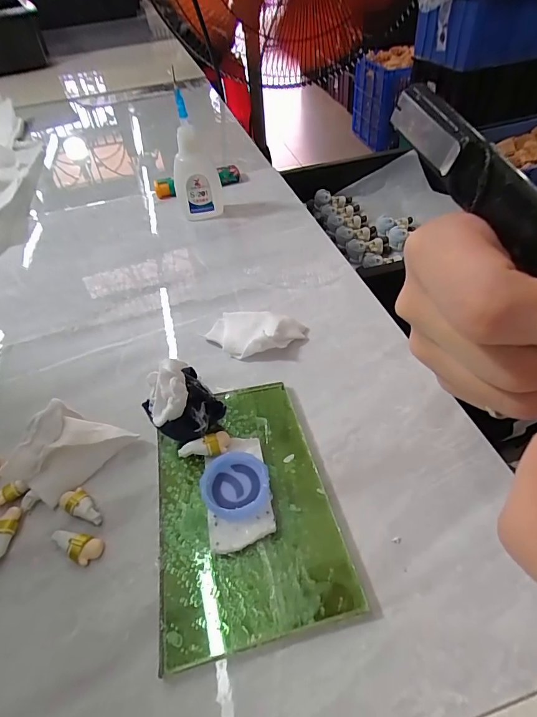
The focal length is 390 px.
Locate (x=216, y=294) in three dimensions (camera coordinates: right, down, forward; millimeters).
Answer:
(-34, -42, 255)

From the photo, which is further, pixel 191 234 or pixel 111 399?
pixel 191 234

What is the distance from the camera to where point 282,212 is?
1.053ft

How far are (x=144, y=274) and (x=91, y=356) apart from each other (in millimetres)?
76

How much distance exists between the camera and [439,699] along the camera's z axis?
0.115 metres

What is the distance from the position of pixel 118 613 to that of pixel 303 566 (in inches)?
2.64

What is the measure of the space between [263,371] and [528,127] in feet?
6.809

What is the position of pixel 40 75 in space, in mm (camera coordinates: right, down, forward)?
(-430, -534, 736)

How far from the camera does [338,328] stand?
0.225m

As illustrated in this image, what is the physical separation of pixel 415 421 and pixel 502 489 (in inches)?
1.64

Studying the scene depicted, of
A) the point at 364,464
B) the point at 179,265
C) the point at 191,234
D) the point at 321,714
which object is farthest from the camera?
the point at 191,234

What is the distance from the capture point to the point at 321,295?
0.806 ft

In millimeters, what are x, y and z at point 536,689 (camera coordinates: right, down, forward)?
(79, 97, 114)

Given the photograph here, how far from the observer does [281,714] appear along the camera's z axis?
116mm

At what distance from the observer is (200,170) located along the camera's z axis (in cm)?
29.7

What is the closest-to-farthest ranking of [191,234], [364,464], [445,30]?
[364,464]
[191,234]
[445,30]

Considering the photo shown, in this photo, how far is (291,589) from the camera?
13.5 cm

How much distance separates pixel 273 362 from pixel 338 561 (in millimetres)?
102

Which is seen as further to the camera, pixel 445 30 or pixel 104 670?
pixel 445 30

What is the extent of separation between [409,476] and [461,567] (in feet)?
0.118

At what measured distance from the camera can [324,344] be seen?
21.8 cm

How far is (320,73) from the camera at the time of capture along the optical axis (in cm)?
72.3
